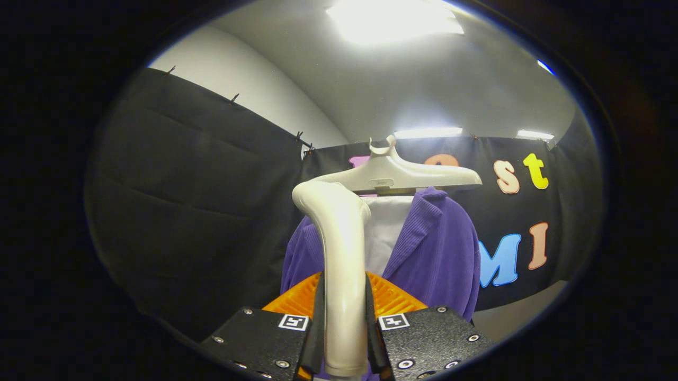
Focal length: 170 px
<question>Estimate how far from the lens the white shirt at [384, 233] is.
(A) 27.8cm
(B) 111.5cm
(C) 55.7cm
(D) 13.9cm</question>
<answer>A</answer>
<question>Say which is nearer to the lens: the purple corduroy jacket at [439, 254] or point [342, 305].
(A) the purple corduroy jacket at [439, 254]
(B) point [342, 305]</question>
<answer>B</answer>
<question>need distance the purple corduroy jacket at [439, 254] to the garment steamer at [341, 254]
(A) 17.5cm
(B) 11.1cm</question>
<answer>A</answer>
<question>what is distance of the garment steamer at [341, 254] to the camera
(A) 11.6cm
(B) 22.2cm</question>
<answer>A</answer>
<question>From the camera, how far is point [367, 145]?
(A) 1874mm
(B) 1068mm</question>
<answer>B</answer>
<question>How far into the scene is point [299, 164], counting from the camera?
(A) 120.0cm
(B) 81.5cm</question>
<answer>A</answer>
